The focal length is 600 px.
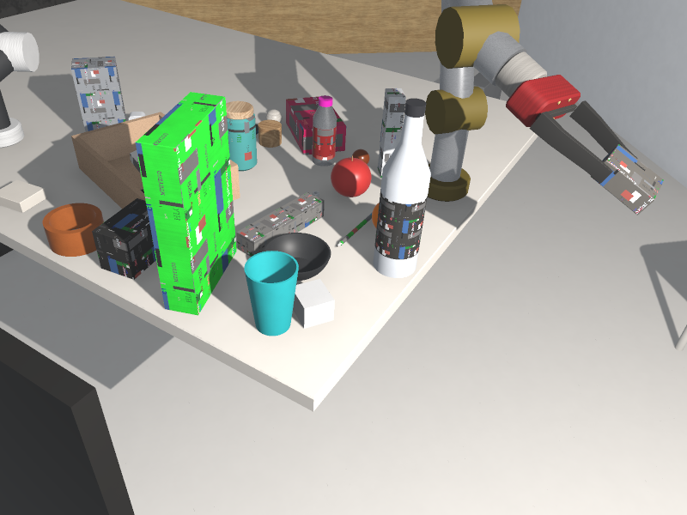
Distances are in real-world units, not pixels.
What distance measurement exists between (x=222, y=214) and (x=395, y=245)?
28.4 cm

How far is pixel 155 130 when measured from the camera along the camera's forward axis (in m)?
0.783

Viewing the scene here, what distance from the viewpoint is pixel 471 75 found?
1113mm

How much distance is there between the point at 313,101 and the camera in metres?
1.437

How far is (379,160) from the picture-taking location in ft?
4.267

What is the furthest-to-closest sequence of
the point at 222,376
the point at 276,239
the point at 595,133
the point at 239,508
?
the point at 222,376 > the point at 239,508 > the point at 276,239 > the point at 595,133

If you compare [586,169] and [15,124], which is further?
[15,124]

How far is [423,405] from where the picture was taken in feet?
6.094

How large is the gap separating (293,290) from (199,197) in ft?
0.616

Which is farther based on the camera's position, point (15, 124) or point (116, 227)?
point (15, 124)

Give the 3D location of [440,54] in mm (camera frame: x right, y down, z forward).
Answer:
(145, -302, 885)

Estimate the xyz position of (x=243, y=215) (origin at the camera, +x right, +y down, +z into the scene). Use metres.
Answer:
(-0.193, -0.080, 1.147)

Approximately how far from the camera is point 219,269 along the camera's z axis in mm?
982

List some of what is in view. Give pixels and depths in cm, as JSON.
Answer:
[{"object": "box", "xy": [630, 180], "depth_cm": 74.9}]

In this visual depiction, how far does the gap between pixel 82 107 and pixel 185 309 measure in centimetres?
63.3

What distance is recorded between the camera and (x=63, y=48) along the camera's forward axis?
1813mm

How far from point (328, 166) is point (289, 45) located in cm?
79.9

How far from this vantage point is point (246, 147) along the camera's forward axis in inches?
49.00
